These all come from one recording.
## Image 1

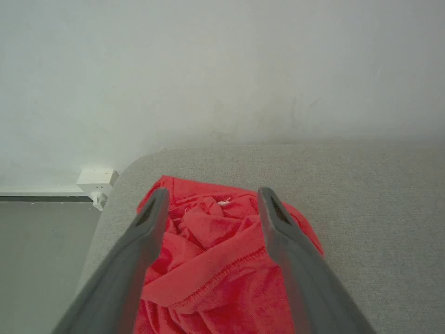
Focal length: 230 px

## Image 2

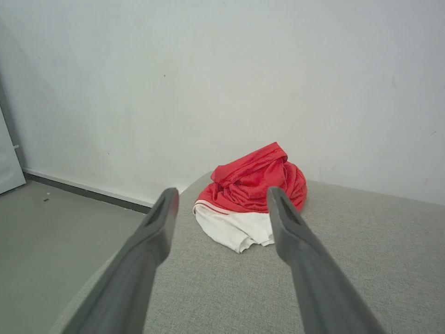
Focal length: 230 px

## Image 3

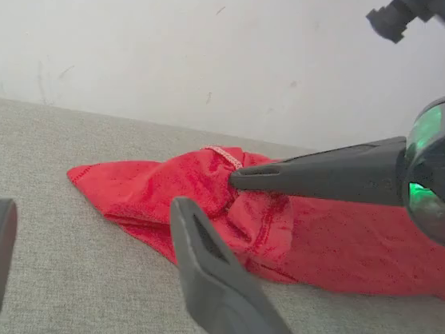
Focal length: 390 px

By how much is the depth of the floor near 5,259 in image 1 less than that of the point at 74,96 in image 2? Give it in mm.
284 mm

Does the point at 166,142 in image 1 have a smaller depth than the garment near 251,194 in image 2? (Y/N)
N

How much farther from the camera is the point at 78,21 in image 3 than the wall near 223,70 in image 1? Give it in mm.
141 mm

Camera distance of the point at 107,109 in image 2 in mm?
about 889 mm

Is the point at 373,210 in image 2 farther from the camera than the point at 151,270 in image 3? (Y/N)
Y

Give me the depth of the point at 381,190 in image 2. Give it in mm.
about 615 mm

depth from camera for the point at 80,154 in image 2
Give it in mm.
about 1065 mm

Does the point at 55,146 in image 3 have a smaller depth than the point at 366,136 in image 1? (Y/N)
Y

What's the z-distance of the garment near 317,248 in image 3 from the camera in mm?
about 282 mm

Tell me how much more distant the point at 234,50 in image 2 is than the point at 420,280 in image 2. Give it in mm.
about 369 mm

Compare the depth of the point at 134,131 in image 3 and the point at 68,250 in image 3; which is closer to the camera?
the point at 68,250 in image 3

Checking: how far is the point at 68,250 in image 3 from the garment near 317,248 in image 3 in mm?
about 160 mm

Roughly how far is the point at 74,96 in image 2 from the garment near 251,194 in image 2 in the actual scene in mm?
about 922 mm

